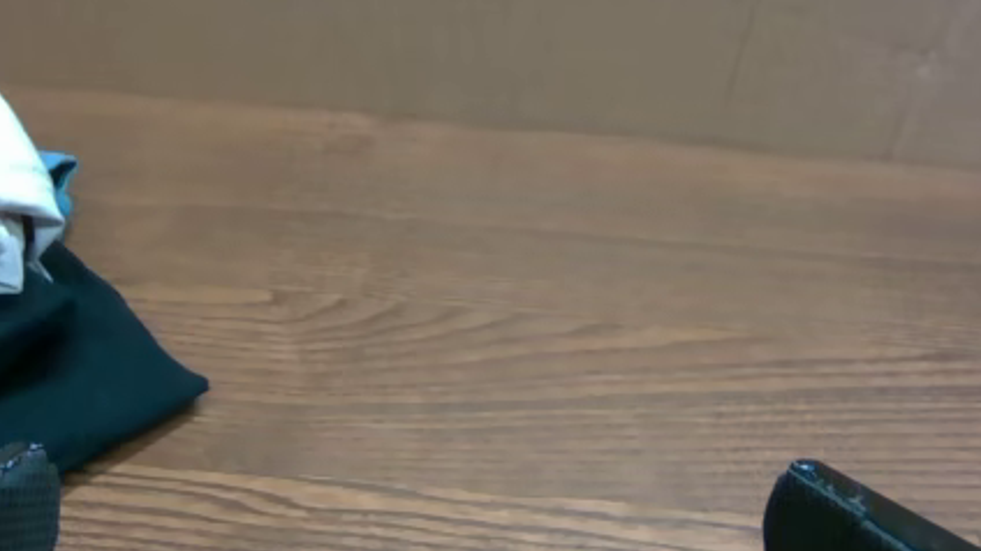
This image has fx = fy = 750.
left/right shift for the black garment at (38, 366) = Left by 148 millimeters.
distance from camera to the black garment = 291 millimeters.
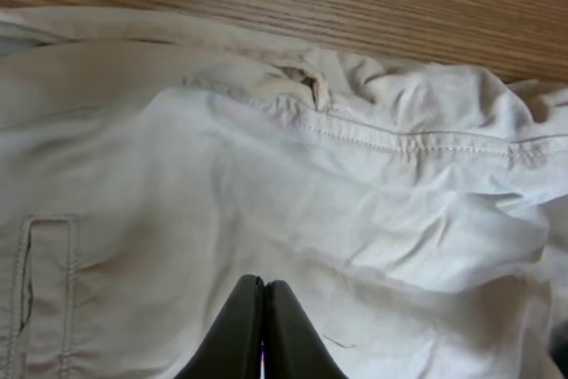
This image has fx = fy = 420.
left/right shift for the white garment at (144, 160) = Left by 52 millimeters.
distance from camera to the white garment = 181 millimeters.
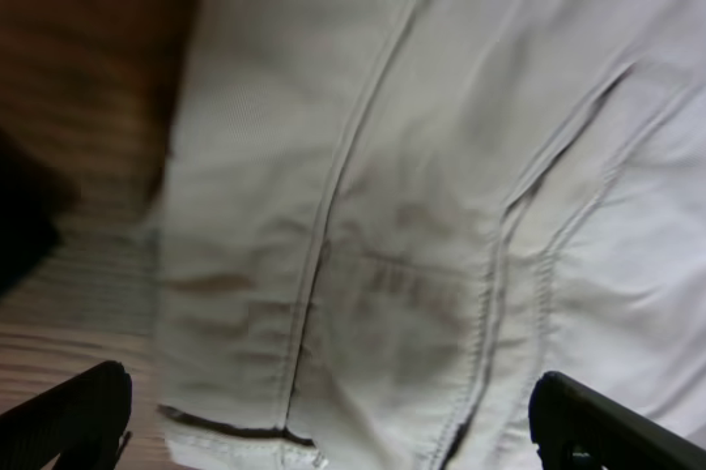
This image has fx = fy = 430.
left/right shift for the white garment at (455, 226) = Right by 34 millimeters.
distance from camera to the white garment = 115 millimeters.
